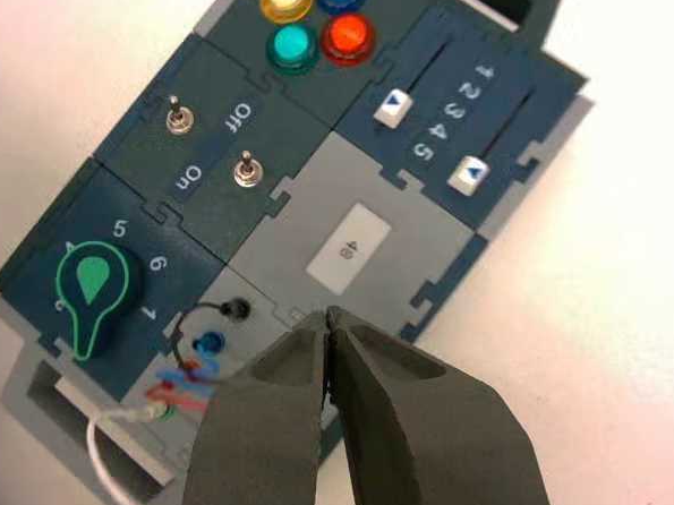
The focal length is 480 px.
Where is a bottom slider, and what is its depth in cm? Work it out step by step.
Position in the image: (470, 176)
Opposite edges: (457, 190), (479, 160)
Size in pixels = sqrt((479 - 457)**2 + (190 - 160)**2) = 37 px
Real size ~ 1.9 cm
Depth = focal length * real size / size in pixels = 480 * 1.9 / 37 = 24.6 cm
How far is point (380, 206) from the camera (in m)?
0.271
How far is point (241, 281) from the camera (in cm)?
27.3
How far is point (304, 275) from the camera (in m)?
0.270
